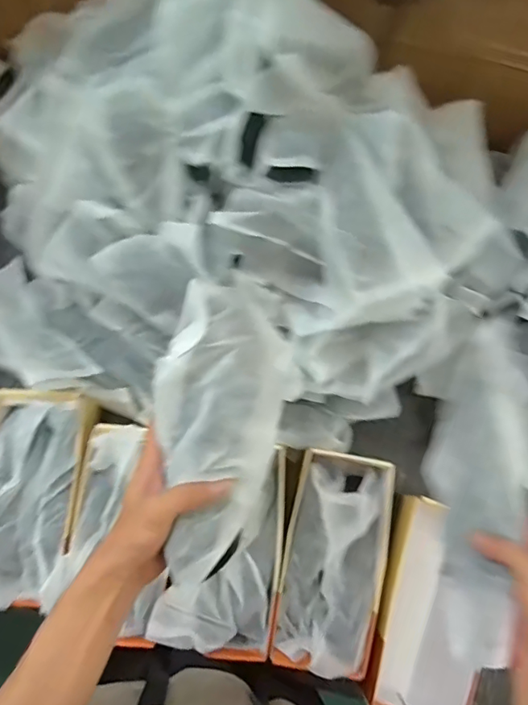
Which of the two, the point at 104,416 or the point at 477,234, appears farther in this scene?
the point at 104,416

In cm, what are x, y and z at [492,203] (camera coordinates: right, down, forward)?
(34.0, -22.0, 73.1)

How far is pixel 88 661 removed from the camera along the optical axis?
1.252 feet

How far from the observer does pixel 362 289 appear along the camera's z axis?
0.59 metres

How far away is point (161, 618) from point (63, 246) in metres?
0.49

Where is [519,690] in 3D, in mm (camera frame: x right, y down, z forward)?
(209, 276, 391)

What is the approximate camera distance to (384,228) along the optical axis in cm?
60.9

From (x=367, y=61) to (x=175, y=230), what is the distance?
35.4 centimetres

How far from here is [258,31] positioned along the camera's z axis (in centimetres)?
59.4

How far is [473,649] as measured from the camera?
42.8 cm

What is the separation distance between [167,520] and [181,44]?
55.0 cm

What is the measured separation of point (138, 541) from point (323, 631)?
0.40m

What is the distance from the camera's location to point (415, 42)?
700mm

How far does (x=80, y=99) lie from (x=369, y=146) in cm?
35.9

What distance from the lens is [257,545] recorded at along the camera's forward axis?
0.68 meters

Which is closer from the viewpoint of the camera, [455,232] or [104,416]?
[455,232]

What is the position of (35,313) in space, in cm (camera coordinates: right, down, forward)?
(-36.7, -6.2, 81.3)

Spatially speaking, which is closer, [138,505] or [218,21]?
[138,505]

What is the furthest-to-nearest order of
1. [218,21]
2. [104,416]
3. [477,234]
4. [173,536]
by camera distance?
[104,416] > [477,234] > [218,21] > [173,536]

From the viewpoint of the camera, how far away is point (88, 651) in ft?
1.25

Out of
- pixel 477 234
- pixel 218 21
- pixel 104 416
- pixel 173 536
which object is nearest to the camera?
pixel 173 536

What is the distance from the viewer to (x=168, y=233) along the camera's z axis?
631 millimetres

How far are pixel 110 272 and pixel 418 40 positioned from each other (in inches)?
20.98
